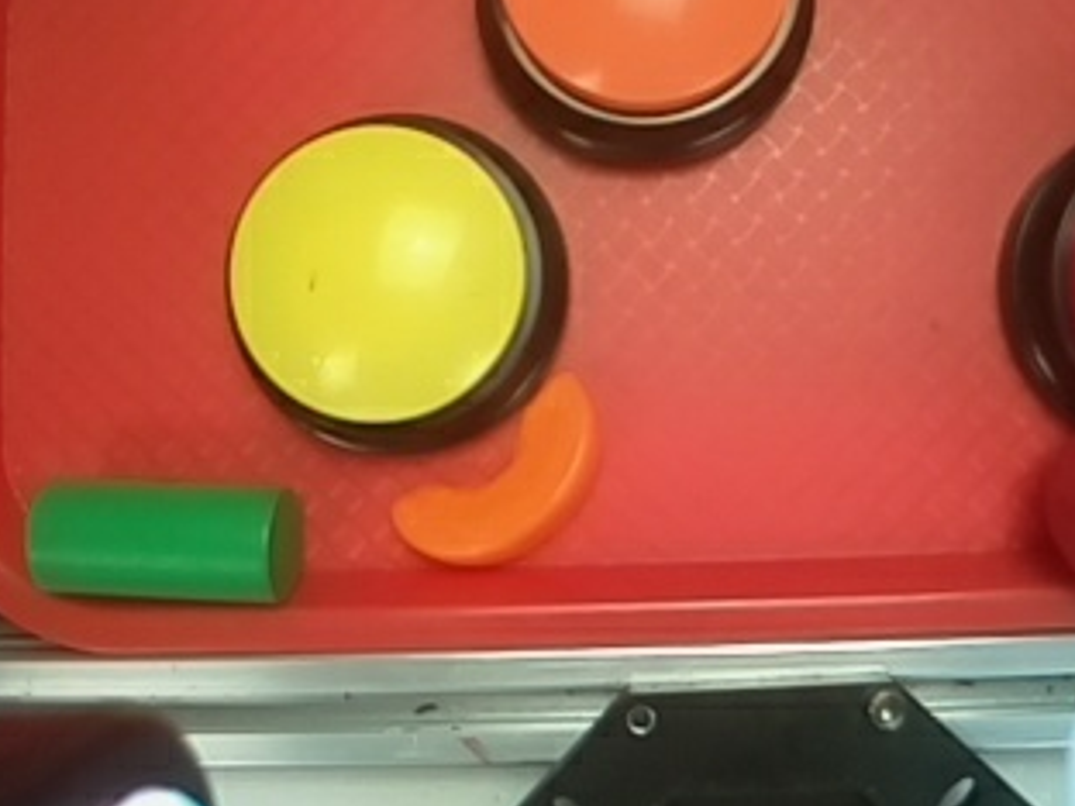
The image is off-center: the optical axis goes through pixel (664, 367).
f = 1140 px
Input: Estimate the camera-relative 3D coordinates of the yellow button. Units: cm. Axes: x forward, y left, z up.
Output: (25.2, 6.2, 2.1)
